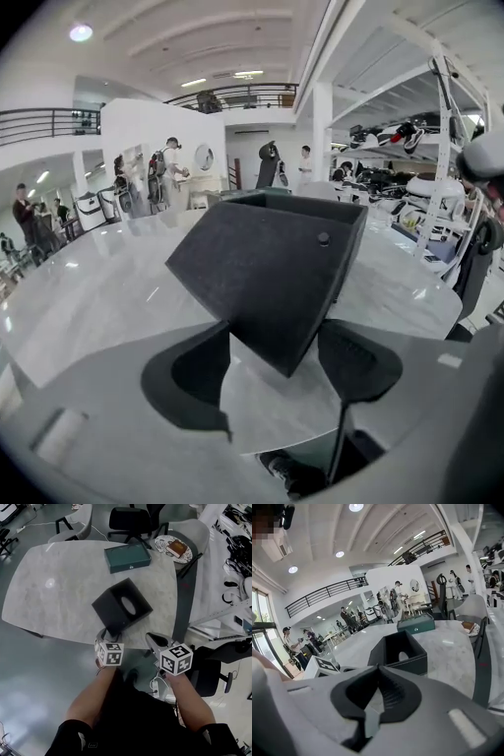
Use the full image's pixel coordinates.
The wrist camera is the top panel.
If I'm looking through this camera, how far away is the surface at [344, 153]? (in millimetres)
1170 millimetres.
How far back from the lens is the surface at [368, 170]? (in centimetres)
105.9 centimetres.
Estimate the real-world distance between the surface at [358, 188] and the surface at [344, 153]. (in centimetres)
47.2 centimetres.
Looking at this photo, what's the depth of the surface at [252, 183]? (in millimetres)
5442 millimetres.
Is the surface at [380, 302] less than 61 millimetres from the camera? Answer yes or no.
No.
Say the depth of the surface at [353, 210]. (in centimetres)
19.2 centimetres.
